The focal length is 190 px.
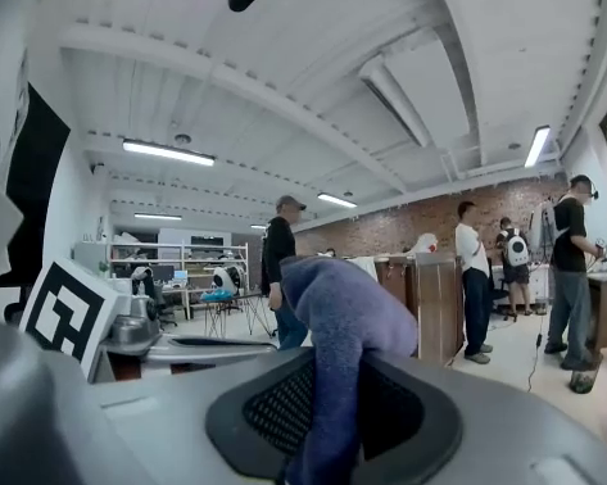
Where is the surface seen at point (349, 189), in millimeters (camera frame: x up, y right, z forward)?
(1271, 1062, 4369)

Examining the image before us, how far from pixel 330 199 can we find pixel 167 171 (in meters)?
3.203

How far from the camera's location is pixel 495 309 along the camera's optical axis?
6.727 ft

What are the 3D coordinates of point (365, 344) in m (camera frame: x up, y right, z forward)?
(-0.053, 0.030, 0.087)

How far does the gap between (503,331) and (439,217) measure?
8.589 ft

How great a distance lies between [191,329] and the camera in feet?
10.582

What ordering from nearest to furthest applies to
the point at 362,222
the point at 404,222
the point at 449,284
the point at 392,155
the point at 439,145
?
1. the point at 449,284
2. the point at 439,145
3. the point at 392,155
4. the point at 404,222
5. the point at 362,222

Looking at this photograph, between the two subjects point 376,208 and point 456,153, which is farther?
point 376,208

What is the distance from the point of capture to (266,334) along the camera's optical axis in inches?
115.80

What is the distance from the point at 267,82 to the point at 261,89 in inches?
4.86

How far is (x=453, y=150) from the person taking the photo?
7.499ft

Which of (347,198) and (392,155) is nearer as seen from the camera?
(392,155)

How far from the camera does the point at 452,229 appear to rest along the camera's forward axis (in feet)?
10.369

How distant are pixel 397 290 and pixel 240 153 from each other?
120.68 inches

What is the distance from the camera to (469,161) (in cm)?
255.0

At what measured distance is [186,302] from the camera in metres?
4.025

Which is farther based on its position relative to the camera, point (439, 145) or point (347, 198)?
point (347, 198)

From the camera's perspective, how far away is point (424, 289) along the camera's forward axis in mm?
978

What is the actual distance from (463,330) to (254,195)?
15.325 feet

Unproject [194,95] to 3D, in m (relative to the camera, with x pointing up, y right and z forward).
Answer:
(1.596, -1.257, 1.759)

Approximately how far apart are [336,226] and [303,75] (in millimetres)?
4367

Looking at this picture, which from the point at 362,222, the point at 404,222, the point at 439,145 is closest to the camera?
the point at 439,145

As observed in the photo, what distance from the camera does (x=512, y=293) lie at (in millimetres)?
1791
